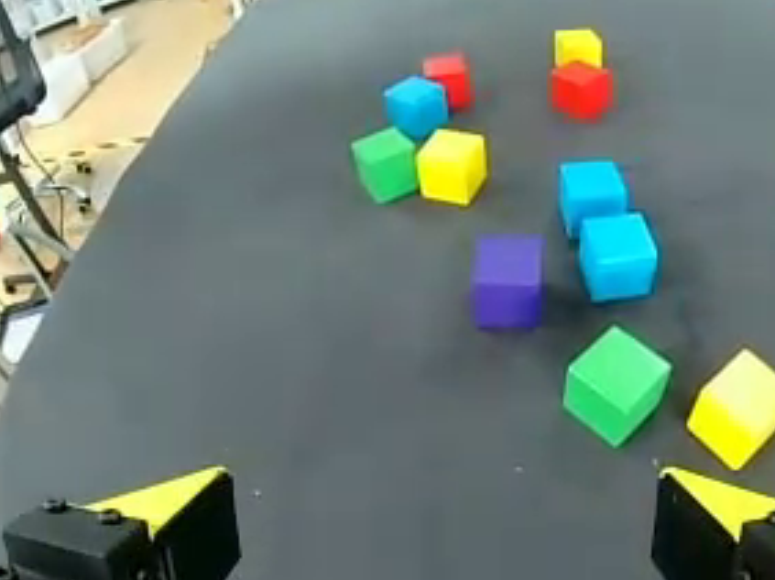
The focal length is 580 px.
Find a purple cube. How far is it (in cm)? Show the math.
Location: (507, 265)
Endpoints: (507, 235), (507, 328)
Span in the image = 328 - 235 = 93 px
Physical span ≈ 4.3 cm
Depth = focal length * physical span / span in the image = 580 * 4.3 / 93 = 26.8 cm
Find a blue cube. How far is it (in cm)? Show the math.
Location: (616, 254)
Endpoints: (613, 218), (625, 297)
Span in the image = sqrt((625 - 613)^2 + (297 - 218)^2) = 80 px
Physical span ≈ 3.8 cm
Depth = focal length * physical span / span in the image = 580 * 3.8 / 80 = 27.6 cm
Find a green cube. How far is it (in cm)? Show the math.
Location: (616, 383)
Endpoints: (586, 422), (645, 345)
Span in the image = sqrt((645 - 586)^2 + (422 - 345)^2) = 97 px
Physical span ≈ 3.8 cm
Depth = focal length * physical span / span in the image = 580 * 3.8 / 97 = 22.7 cm
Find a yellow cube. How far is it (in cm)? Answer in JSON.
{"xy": [743, 405], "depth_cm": 19.6}
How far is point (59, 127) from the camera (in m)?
2.256
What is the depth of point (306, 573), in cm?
19.6
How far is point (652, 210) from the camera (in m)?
0.322
